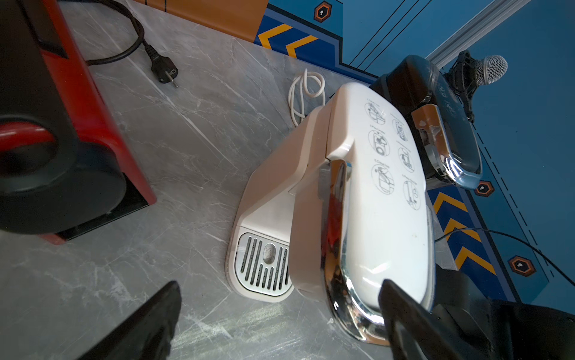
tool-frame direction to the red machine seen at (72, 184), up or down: Up.
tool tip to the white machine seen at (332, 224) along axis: 0.039 m.
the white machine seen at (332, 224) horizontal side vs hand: Right.
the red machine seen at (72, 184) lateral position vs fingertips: 0.119 m left.
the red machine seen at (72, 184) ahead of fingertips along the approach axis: 0.038 m.
